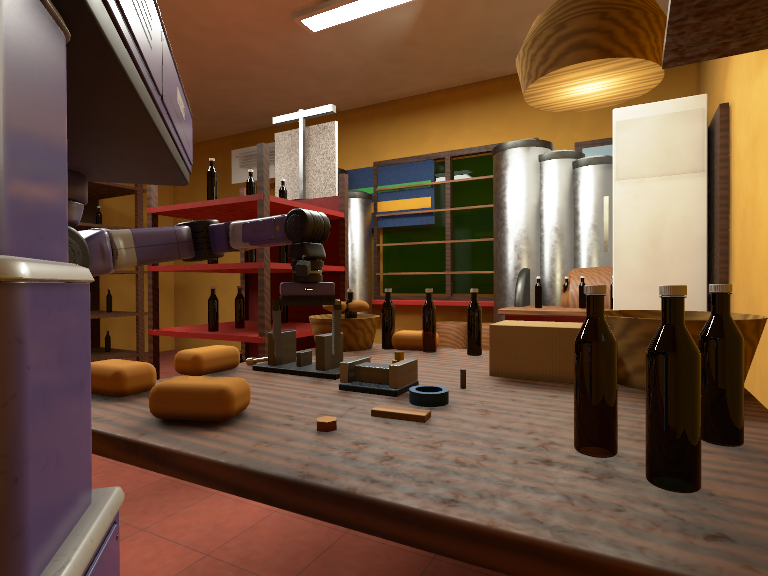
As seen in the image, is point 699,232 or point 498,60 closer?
point 699,232

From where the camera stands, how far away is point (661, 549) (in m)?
0.563

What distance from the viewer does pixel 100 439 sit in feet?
3.381

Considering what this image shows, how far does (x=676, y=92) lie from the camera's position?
4.520 metres

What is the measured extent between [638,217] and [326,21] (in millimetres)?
3068

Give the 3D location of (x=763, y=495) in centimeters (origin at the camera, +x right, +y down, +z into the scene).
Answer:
(57.7, 31.5, 70.4)

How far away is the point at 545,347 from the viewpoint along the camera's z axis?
152.6cm

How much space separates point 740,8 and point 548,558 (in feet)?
5.518

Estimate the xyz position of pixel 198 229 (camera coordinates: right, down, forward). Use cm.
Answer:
(-44.2, -13.9, 110.5)

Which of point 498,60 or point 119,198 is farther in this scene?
point 119,198

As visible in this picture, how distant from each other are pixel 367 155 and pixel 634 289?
3.860 metres

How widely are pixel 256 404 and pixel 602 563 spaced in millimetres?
928

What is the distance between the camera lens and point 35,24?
0.292m

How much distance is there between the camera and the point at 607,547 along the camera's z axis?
56.8 cm

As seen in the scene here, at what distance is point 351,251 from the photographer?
5701 millimetres

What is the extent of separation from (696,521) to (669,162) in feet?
11.204

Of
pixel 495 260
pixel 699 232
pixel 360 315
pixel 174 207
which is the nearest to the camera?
pixel 360 315

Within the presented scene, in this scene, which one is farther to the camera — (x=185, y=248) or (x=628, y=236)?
(x=628, y=236)

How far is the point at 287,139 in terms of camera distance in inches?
169.37

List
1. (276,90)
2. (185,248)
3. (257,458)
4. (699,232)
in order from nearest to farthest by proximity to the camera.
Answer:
(257,458) < (185,248) < (699,232) < (276,90)

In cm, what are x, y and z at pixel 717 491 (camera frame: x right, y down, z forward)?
(51.7, 31.6, 71.8)

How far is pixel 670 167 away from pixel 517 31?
202.6 cm

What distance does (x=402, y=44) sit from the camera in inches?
181.21
